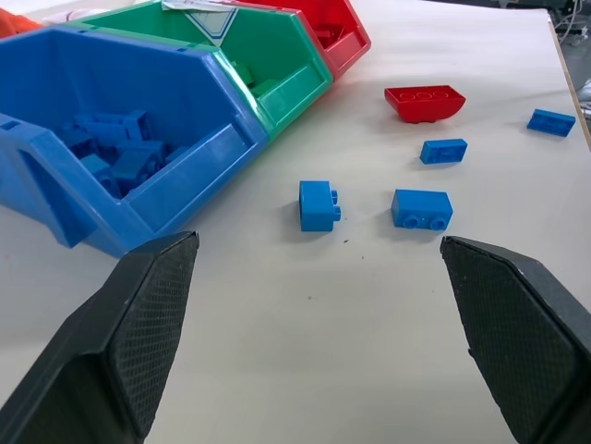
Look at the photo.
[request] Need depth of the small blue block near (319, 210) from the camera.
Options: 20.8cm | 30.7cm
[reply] 20.8cm
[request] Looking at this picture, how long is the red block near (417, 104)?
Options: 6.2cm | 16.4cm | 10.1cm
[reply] 6.2cm
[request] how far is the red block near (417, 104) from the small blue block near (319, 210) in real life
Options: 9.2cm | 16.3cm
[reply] 16.3cm
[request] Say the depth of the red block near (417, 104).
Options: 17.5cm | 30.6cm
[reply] 30.6cm
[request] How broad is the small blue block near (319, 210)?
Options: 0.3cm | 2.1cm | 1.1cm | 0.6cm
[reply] 2.1cm
